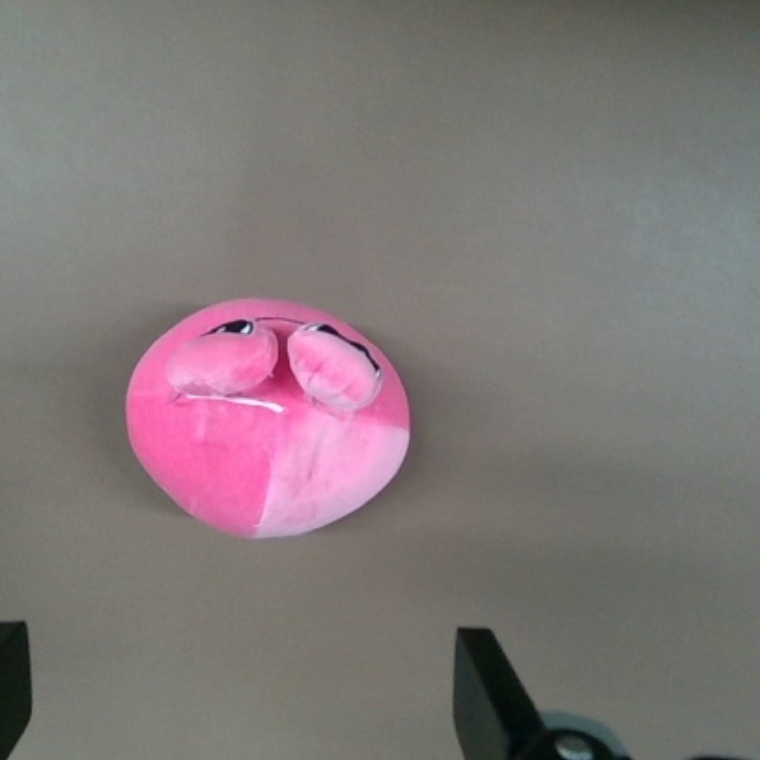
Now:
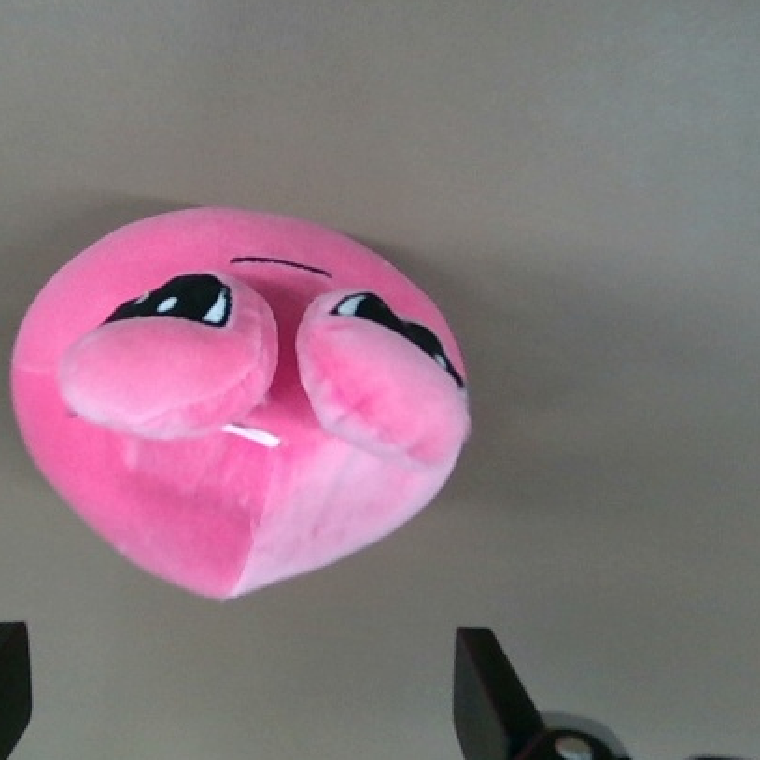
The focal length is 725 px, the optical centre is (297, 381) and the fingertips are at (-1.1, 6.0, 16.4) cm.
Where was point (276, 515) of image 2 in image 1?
[284, 454]
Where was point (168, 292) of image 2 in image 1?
[220, 327]
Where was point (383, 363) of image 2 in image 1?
[329, 346]
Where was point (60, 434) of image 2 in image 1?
[158, 427]
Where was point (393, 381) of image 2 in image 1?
[333, 355]
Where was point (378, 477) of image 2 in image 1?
[345, 441]
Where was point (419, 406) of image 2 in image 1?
[347, 366]
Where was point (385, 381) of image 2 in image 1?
[329, 355]
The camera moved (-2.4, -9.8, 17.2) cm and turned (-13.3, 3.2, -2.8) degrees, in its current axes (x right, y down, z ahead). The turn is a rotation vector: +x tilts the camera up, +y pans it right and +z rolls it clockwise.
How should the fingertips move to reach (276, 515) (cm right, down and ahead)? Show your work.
Match in image 1: (284, 454)
Lens distortion: small
Without the rotation = (284, 454) rotated by (13.3, -3.2, 2.8) degrees = (244, 283)
Shift in y = 283 - 515 = -232 px
Pixels from centre = 283 - 381 = -98 px
Depth = (focal length * move down - pixels from centre * move ahead) / shift = (725 * (-9.8) - (-98) * 17.2) / (-232) = (-7105 - (-1685.6)) / (-232) = -5419.4 / (-232) = 23.4 cm
Right of the camera = (x - centre x) * depth / focal length = (276 - 297) * 23.4 / 725 = -0.7 cm
Down from the camera = (y - centre y) * depth / focal length = (515 - 381) * 23.4 / 725 = 4.3 cm
Offset = (right, down, depth) - fingertips = (-0.7, 4.3, 23.4) - (-1.1, 6.0, 16.4) = (0.4, -1.7, 7.0) cm
Would the fingertips close on that exact spot? no
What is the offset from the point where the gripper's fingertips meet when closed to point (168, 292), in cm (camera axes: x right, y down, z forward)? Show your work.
Match in image 1: (220, 327)
Lens distortion: small
Without the rotation = (220, 327) rotated by (13.3, -3.2, 2.8) degrees = (181, 145)
Shift in y = 145 - 292 = -147 px
Pixels from centre = 145 - 381 = -236 px
Depth = (focal length * move down - pixels from centre * move ahead) / shift = (725 * (-9.8) - (-236) * 17.2) / (-147) = (-7105 - (-4059.2)) / (-147) = -3045.8 / (-147) = 20.7 cm
Right of the camera = (x - centre x) * depth / focal length = (168 - 297) * 20.7 / 725 = -3.7 cm
Down from the camera = (y - centre y) * depth / focal length = (292 - 381) * 20.7 / 725 = -2.5 cm
Offset = (right, down, depth) - fingertips = (-3.7, -2.5, 20.7) - (-1.1, 6.0, 16.4) = (-2.6, -8.5, 4.3) cm
Would the fingertips close on that exact spot? no
